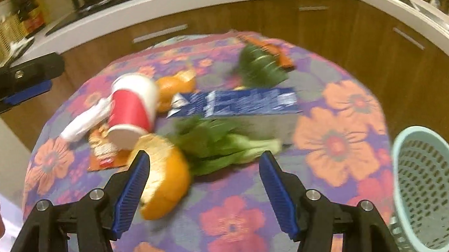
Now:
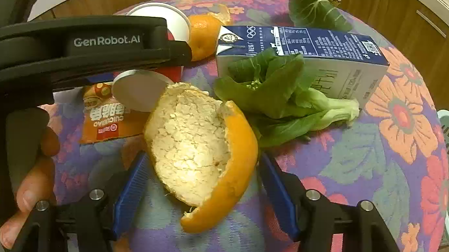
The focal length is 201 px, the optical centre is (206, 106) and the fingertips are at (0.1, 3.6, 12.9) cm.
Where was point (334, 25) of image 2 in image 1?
[266, 80]
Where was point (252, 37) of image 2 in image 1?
[195, 101]
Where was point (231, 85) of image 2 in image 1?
[177, 136]
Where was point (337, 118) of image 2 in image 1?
[258, 154]
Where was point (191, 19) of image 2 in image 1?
[159, 81]
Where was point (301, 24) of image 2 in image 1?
[246, 78]
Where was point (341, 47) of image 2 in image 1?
[257, 104]
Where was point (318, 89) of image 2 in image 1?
[242, 134]
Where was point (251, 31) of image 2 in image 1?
[195, 96]
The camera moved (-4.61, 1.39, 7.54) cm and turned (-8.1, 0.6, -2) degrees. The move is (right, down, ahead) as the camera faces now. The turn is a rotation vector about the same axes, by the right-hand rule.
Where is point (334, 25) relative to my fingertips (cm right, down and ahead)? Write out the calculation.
Match in image 1: (266, 80)
Lens distortion: too large to triangulate
Depth ~ 14.9 cm
Right of the camera ~ 12.1 cm
Down from the camera ~ -7.6 cm
Offset = (right, down, depth) - fingertips = (12.1, -7.6, 14.9) - (0.1, 3.6, 12.9) = (12.0, -11.2, 2.0) cm
Between the fingers? no
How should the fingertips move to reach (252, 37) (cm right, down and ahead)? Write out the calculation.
Match in image 1: (195, 101)
Lens distortion: small
Corrected for the turn = (195, 101) rotated by (8.1, -0.6, 2) degrees = (193, 72)
Disparity in x = 193 - 252 = -59 px
Pixels from centre = 193 - 206 = -13 px
Depth = (focal length * move right - pixels from centre * move ahead) / disparity = (201 * (-4.61) - (-13) * 7.54) / (-59) = (-926.61 - (-98.02)) / (-59) = -828.59 / (-59) = 14.0 cm
Right of the camera ~ 3.5 cm
Down from the camera ~ -5.2 cm
Offset = (right, down, depth) - fingertips = (3.5, -5.2, 14.0) - (0.1, 3.6, 12.9) = (3.4, -8.8, 1.1) cm
Between the fingers? no
